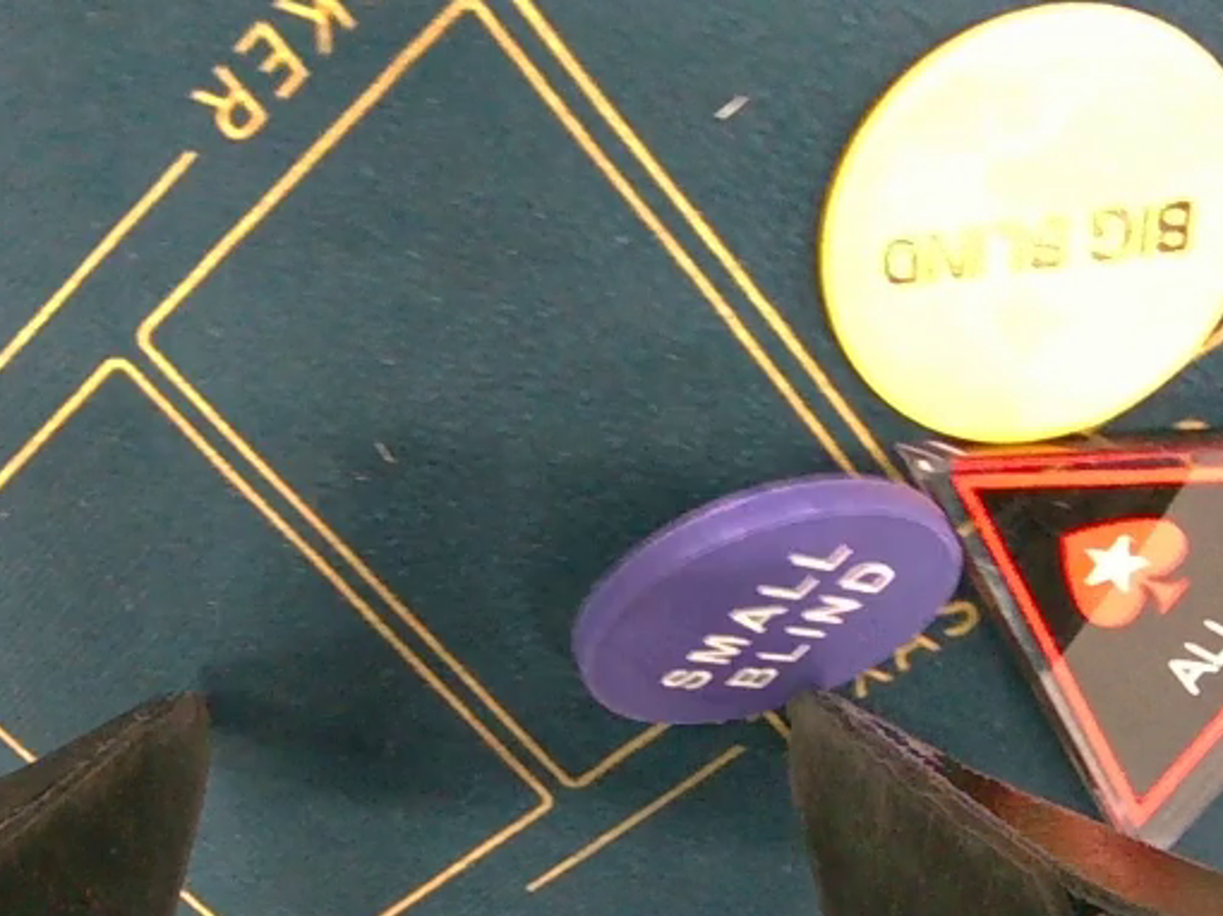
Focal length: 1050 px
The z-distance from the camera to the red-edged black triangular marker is 13.0 centimeters.
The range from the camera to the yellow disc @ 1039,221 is 11.9 centimeters.
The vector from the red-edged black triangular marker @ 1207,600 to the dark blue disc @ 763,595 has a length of 5.7 centimeters.
